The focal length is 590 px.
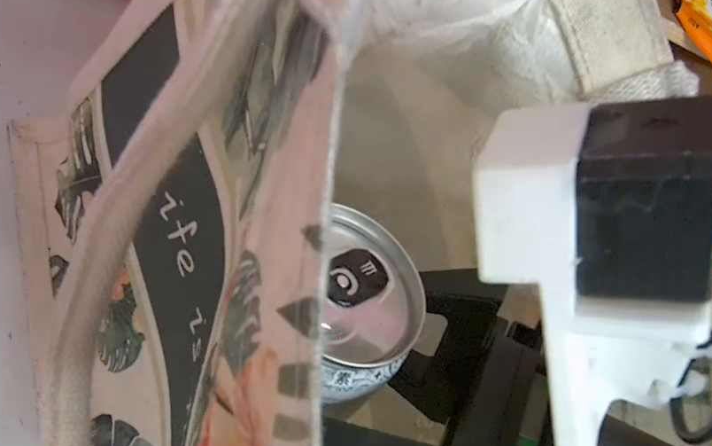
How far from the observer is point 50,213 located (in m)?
0.294

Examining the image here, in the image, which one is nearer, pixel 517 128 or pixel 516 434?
pixel 517 128

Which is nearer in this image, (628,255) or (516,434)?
(628,255)

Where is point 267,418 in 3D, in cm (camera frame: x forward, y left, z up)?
(9.2, 1.4, -2.9)

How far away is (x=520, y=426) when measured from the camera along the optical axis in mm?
164

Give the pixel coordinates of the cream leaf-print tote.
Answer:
(199,343)

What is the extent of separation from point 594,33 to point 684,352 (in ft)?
0.331

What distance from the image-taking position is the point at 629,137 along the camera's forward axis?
0.386 ft

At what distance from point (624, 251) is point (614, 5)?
0.103 m

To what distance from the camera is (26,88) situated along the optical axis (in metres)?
0.310

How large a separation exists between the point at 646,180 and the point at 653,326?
0.029m

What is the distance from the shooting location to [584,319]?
126 millimetres

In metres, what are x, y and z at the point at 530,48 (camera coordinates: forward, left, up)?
(0.200, -0.054, 0.050)

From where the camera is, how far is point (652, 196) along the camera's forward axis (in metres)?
0.111

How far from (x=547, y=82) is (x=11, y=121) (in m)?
0.255

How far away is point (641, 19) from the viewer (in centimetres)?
19.7

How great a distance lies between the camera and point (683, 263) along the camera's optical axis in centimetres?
11.4
